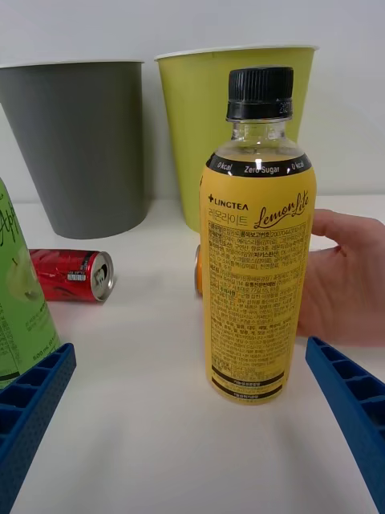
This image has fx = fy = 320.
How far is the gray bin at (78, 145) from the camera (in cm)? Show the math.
Physical span ~ 22.9 cm
Opposite edges: (69, 63), (78, 238)
Span in pixels = sqrt((78 - 69)**2 + (238 - 63)**2) = 175 px
Distance = focal length * physical span / span in pixels = 320 * 22.9 / 175 = 41.9 cm
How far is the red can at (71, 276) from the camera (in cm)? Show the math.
Physical span ~ 5.4 cm
Opposite edges: (71, 301), (73, 250)
Span in pixels = sqrt((73 - 71)**2 + (301 - 250)**2) = 51 px
Distance = focal length * physical span / span in pixels = 320 * 5.4 / 51 = 33.9 cm
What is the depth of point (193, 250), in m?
0.430
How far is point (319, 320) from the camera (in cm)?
24.6
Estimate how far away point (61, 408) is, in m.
0.233
